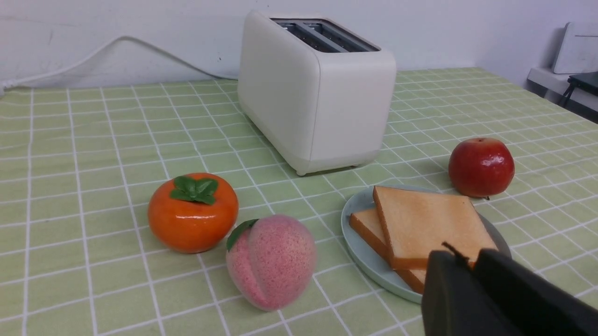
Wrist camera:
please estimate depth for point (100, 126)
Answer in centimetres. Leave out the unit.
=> 58.5
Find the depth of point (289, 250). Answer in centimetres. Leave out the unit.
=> 34.1
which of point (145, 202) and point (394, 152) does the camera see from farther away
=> point (394, 152)
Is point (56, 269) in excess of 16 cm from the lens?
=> Yep
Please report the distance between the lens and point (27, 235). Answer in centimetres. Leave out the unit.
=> 40.2
